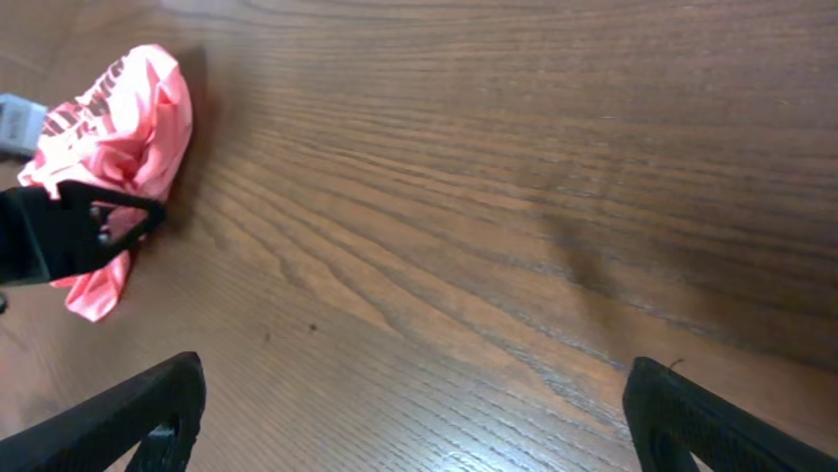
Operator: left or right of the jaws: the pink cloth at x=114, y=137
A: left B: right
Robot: A
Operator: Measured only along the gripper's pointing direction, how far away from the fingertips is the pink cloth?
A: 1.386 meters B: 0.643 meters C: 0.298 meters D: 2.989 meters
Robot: C
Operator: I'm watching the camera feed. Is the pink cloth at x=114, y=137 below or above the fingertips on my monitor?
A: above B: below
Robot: A
